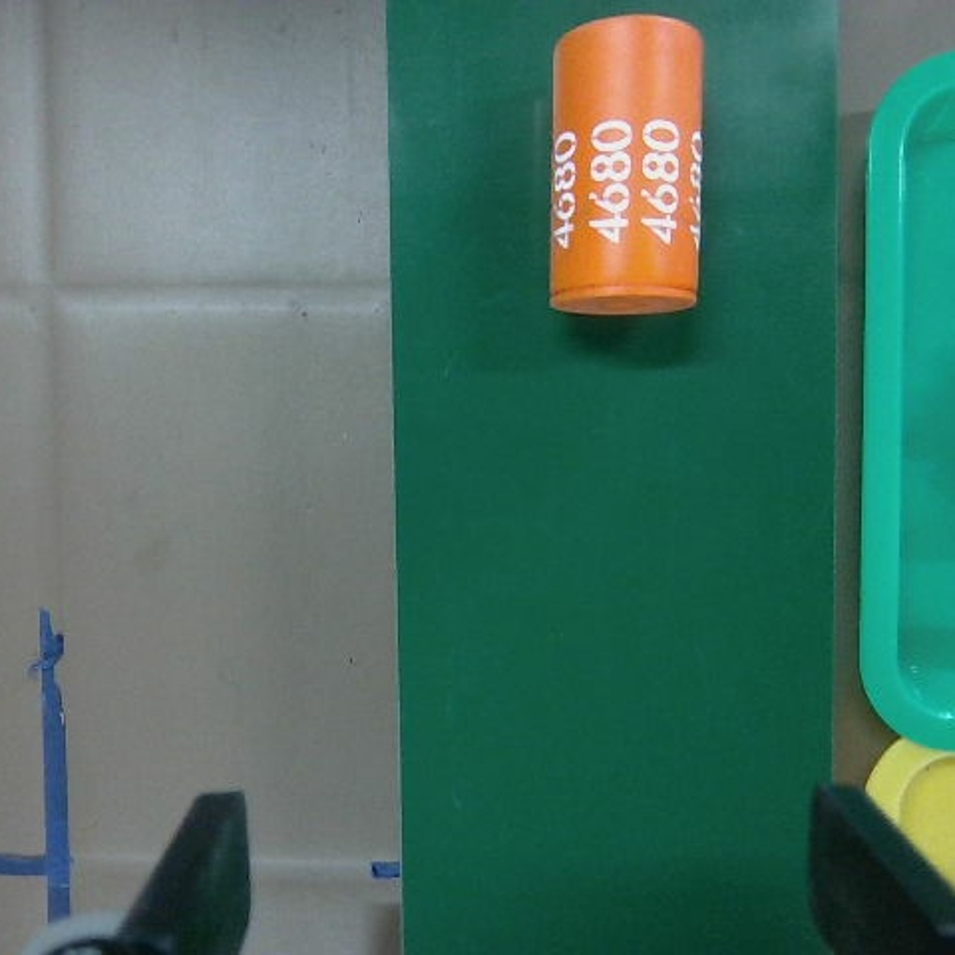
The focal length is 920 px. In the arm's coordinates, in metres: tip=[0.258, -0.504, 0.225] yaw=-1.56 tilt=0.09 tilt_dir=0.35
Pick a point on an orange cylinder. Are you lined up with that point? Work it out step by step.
Orange cylinder: pixel (625, 70)
Where the gripper would land: (506, 642)
Error right in the picture ≈ 0.036 m
Error up in the picture ≈ 0.177 m
Picture right, in the arm's axes = (cos(yaw), sin(yaw)) = (cos(-1.56), sin(-1.56)) = (0.011, -1.000)
Picture up, in the arm's axes = (-sin(yaw), cos(yaw)) = (1.000, 0.011)
Move = error right * picture right + error up * picture up = 0.036 * (0.011, -1.000) + 0.177 * (1.000, 0.011) = (0.177, -0.034) m
New position = tip + move = (0.258, -0.504) + (0.177, -0.034) = (0.435, -0.538) m
Length of the move = sqrt(0.177^2 + (-0.034)^2) = 0.180 m
Lined up (within 0.02 m)? 0.180 >= 0.02, so no
